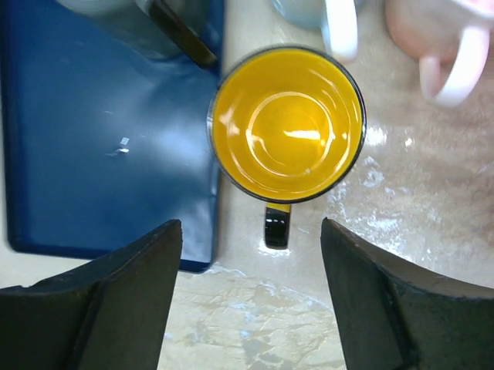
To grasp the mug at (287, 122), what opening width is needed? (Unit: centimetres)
8.7 centimetres

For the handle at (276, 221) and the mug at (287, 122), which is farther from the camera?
the mug

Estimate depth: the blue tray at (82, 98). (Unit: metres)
0.279 metres

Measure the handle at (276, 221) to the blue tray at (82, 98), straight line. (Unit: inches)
8.7 inches

